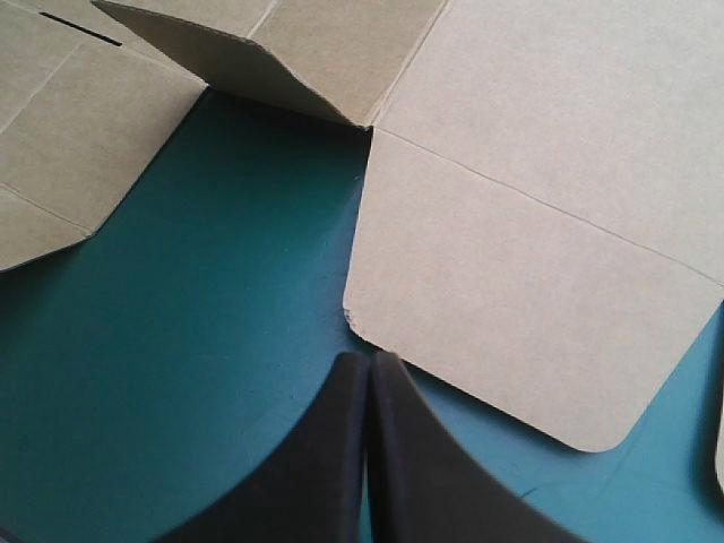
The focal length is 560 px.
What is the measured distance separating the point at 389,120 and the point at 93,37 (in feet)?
0.578

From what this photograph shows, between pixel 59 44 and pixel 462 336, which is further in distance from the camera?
pixel 59 44

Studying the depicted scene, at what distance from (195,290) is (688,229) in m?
0.230

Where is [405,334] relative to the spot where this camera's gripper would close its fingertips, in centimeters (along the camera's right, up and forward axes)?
(1.8, -0.7, 12.2)

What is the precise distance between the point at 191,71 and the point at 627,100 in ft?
0.738

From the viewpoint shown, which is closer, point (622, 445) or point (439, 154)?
point (622, 445)

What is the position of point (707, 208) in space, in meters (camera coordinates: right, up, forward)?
(0.164, 0.017, 0.267)

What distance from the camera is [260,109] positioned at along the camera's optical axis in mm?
297

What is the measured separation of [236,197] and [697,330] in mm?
217

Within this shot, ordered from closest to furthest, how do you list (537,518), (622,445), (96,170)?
1. (537,518)
2. (622,445)
3. (96,170)

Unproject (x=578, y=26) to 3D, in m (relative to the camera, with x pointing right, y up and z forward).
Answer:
(0.123, 0.124, 0.319)

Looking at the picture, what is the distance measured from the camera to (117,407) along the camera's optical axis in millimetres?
235

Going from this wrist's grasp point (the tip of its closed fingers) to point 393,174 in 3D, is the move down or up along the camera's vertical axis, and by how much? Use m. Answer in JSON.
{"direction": "up", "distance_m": 0.067}

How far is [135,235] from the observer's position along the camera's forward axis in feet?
0.880

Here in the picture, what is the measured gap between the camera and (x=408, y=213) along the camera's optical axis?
26.9 centimetres

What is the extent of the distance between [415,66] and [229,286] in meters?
0.159

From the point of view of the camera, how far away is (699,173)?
0.905 feet

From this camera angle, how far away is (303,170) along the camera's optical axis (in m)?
0.281

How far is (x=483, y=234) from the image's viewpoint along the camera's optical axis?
0.865 ft

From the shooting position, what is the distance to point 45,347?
246 mm

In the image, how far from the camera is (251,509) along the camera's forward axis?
65 millimetres

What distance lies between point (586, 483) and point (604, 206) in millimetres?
125

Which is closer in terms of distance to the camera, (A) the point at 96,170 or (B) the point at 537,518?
(B) the point at 537,518

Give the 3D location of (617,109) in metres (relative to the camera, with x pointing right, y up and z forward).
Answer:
(0.134, 0.071, 0.294)

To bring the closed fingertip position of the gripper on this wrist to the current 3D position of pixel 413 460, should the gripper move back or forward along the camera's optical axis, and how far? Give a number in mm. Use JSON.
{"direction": "back", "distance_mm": 44}

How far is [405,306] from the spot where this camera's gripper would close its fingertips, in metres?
0.129

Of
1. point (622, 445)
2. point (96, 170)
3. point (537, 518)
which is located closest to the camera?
point (537, 518)
